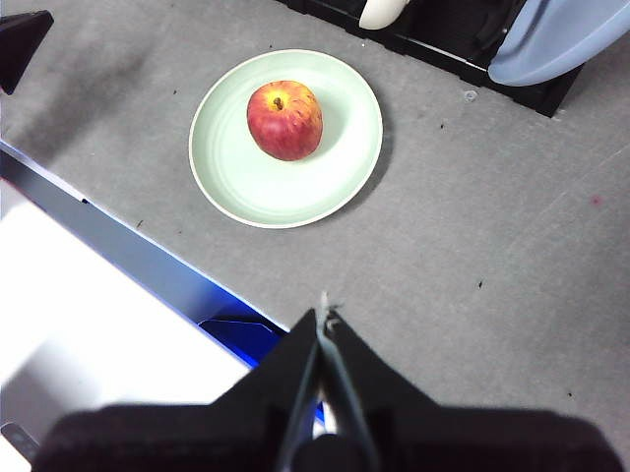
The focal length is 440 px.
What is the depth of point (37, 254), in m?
0.468
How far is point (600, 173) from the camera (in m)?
0.418
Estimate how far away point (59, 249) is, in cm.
46.8
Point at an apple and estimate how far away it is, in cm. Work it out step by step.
Position in the image: (283, 120)
Endpoints: (277, 81), (293, 160)
Size in the image = √((293 - 277)² + (160 - 81)²) = 81 px
Real size ≈ 7.4 cm
Distance = focal length × real size / size in the image = 440 × 7.4 / 81 = 40.2 cm
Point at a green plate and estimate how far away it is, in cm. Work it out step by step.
Position in the image: (335, 167)
Endpoints: (189, 139), (382, 139)
Size in the image = 382 - 189 = 193 px
Real size ≈ 19.9 cm
Distance = focal length × real size / size in the image = 440 × 19.9 / 193 = 45.4 cm
